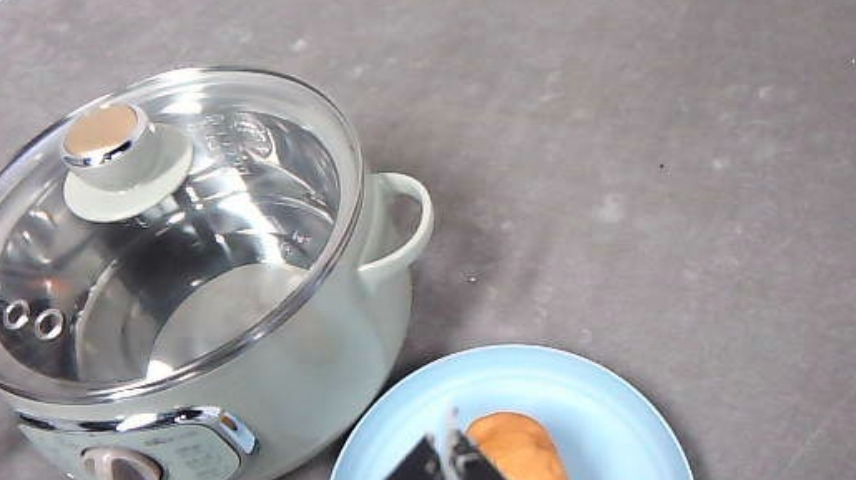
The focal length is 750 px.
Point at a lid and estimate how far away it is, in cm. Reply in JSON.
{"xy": [168, 223], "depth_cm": 51.2}
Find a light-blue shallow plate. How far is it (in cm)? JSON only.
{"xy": [625, 464], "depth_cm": 42.8}
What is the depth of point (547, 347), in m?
0.461
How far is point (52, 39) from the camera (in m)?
0.820
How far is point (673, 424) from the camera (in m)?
0.444
